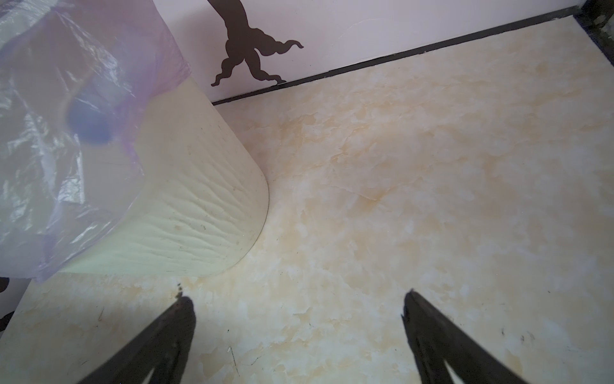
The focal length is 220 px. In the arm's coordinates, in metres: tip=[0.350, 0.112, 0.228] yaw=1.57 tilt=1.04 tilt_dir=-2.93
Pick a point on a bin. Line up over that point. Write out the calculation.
Bin: pixel (185, 186)
Spot straight below the gripper: (354, 313)
Gap right in the picture ≈ -0.125 m
Gap up in the picture ≈ 0.099 m
Picture right, in the arm's axes = (cos(yaw), sin(yaw)) = (cos(1.57), sin(1.57)) = (0.001, 1.000)
Picture up, in the arm's axes = (-sin(yaw), cos(yaw)) = (-1.000, 0.001)
Move = gap right × picture right + gap up × picture up = -0.125 × (0.001, 1.000) + 0.099 × (-1.000, 0.001) = (-0.099, -0.125) m
Target = tip + move = (0.350, 0.112) + (-0.099, -0.125) = (0.251, -0.013) m
Distance to move = √((-0.099)² + (-0.125)²) = 0.159 m
Already lined up (within 0.02 m)? 0.159 ≥ 0.02, so no
